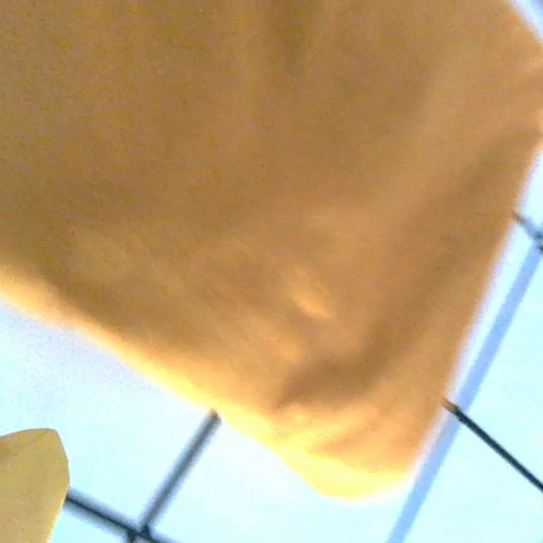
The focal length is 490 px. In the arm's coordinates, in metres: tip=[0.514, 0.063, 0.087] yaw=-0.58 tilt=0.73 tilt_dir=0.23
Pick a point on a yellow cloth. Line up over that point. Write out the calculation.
Yellow cloth: pixel (252, 181)
Where the gripper would land: (234, 418)
Offset right in the image ≈ 0.005 m
Offset up in the image ≈ 0.062 m
Image right, in the arm's axes = (cos(yaw), sin(yaw)) = (cos(-0.58), sin(-0.58)) = (0.836, -0.548)
Image up, in the arm's axes = (-sin(yaw), cos(yaw)) = (0.548, 0.836)
Move = offset right * image right + offset up * image up = 0.005 * (0.836, -0.548) + 0.062 * (0.548, 0.836) = (0.038, 0.049) m
New position = tip + move = (0.514, 0.063) + (0.038, 0.049) = (0.552, 0.112) m
Length of the move = sqrt(0.038^2 + 0.049^2) = 0.062 m
Lined up before moving (within 0.02 m)? 0.062 >= 0.02, so no
